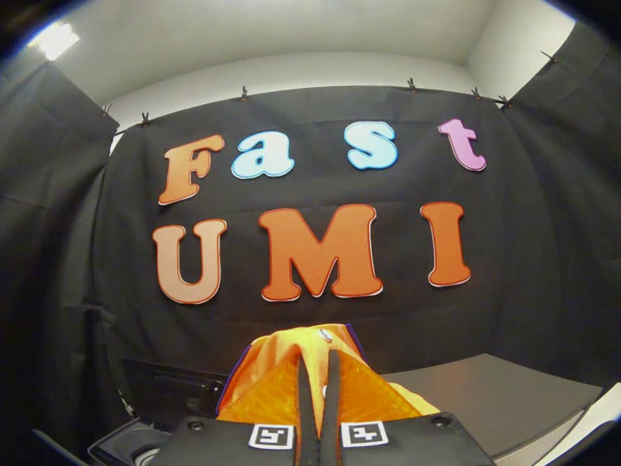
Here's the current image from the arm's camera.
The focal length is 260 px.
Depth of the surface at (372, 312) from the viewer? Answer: 76.2 centimeters
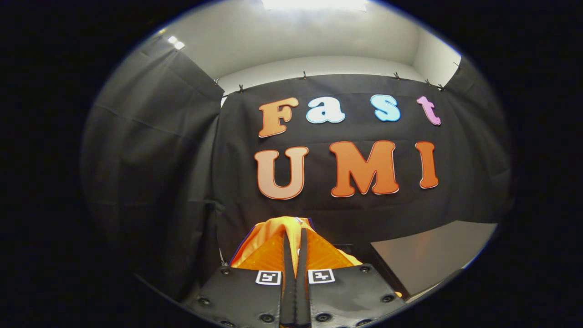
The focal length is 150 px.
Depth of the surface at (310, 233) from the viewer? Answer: 12.0 centimeters
